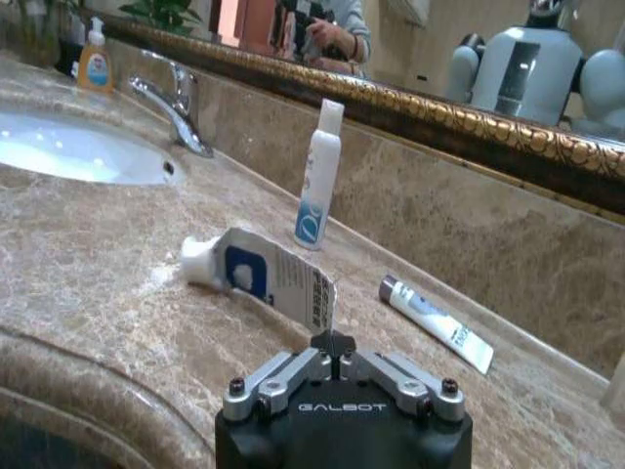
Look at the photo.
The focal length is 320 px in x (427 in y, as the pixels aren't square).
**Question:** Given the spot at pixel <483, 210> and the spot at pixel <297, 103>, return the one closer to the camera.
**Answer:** The spot at pixel <483, 210>

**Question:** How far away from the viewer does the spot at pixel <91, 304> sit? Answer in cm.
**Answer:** 21.7 cm

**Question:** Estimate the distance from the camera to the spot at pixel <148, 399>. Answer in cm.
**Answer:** 17.3 cm

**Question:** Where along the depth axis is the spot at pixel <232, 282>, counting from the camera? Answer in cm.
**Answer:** 27.0 cm

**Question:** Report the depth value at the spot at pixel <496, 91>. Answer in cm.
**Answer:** 107.2 cm

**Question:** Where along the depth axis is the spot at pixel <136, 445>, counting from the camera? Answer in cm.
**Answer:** 16.7 cm

